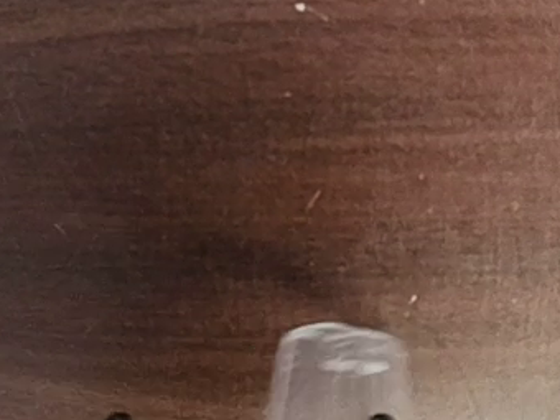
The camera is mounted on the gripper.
Tell me the distance between the camera and pixel (x=188, y=279). Round it.
0.15 meters
Tell me the distance between the camera and pixel (x=539, y=335). Round it.
0.15 meters
Tell me the distance between the camera and pixel (x=154, y=368). Round it.
0.15 meters
Tell me the distance between the camera and pixel (x=358, y=320). Round it.
0.15 meters
Tell me the distance between the camera and pixel (x=289, y=378). Round it.
0.15 meters
Tell me the distance between the camera and pixel (x=346, y=190). Round it.
0.15 meters
Pixel (x=214, y=358) — depth? Round it.
0.15 meters
